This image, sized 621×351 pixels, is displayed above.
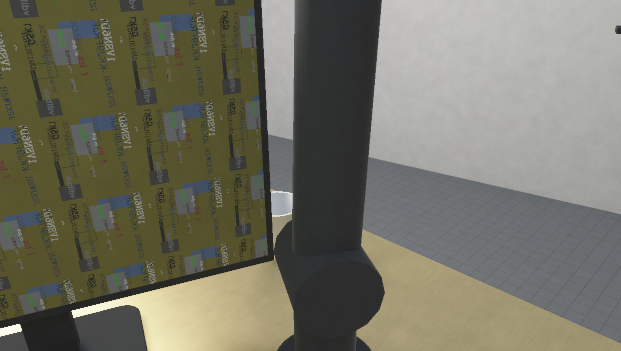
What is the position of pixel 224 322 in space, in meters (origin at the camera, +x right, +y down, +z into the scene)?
(-0.124, 0.212, 0.687)

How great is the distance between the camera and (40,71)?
475mm

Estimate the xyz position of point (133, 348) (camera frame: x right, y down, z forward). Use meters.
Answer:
(-0.235, 0.230, 0.627)

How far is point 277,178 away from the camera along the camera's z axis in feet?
9.149

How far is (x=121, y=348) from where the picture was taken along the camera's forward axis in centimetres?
62.7

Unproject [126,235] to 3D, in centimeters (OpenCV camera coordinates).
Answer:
(-22.2, 7.3, 57.6)

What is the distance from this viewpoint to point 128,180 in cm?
55.2

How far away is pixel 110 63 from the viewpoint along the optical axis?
49.9 cm

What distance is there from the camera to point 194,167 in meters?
0.580

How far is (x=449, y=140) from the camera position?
8.976 feet

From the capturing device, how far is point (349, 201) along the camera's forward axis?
17.86 inches

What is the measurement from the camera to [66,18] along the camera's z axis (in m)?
0.468
